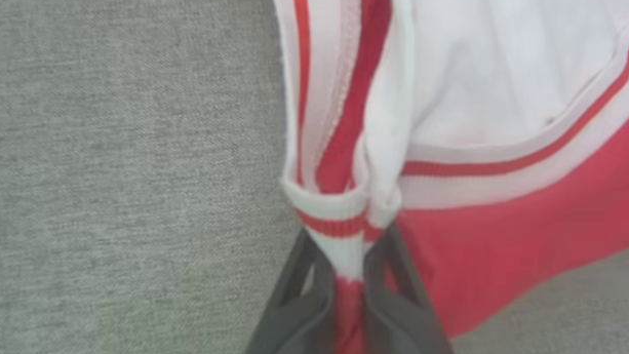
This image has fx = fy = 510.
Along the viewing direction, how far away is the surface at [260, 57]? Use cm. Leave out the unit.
17
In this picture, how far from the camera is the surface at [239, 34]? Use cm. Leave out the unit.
17
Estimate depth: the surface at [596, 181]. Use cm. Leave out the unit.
14
